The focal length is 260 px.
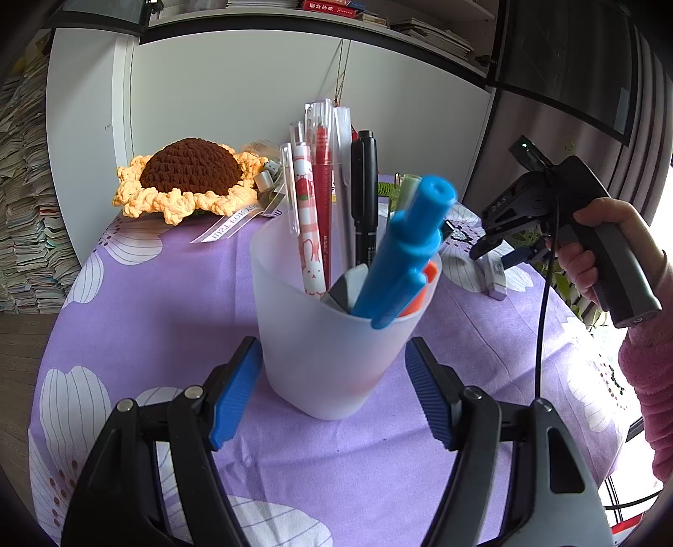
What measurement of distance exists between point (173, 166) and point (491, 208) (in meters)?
0.325

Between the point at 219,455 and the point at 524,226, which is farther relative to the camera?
the point at 524,226

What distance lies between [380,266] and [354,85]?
0.641 meters

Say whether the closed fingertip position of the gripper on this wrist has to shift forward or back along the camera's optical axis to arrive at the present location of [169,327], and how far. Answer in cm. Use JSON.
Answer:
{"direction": "forward", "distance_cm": 2.4}

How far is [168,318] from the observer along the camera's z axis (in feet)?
0.524

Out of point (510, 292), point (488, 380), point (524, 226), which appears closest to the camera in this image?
point (488, 380)

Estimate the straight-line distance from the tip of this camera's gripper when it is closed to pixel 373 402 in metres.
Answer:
0.048

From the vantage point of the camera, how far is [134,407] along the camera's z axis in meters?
0.060

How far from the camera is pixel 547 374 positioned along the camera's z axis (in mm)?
165

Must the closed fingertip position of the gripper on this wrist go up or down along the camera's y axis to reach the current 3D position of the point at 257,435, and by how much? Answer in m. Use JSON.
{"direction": "down", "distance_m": 0.051}

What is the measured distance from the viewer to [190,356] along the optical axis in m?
0.142

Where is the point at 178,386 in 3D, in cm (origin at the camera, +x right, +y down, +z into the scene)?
(-9.6, 6.7, 12.3)

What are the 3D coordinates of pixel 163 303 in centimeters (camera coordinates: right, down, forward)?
(-13.7, 2.2, 16.9)

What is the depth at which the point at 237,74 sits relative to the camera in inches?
16.06

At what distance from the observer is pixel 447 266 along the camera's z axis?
27.2cm

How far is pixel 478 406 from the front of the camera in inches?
2.54

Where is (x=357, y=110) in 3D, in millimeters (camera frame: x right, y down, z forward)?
(50, -413, 556)

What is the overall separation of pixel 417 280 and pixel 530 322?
250 millimetres

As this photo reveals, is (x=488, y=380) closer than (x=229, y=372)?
No

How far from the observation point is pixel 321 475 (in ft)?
0.335

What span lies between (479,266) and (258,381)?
10.86 inches

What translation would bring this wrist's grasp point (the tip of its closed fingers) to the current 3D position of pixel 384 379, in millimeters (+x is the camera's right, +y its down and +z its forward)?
(30, 32, 24)

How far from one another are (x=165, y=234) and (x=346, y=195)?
23.0 centimetres

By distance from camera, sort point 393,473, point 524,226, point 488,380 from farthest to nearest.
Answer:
point 524,226 → point 488,380 → point 393,473

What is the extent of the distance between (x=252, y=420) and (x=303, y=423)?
29 millimetres

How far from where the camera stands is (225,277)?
8.01 inches

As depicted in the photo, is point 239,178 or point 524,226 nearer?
point 524,226
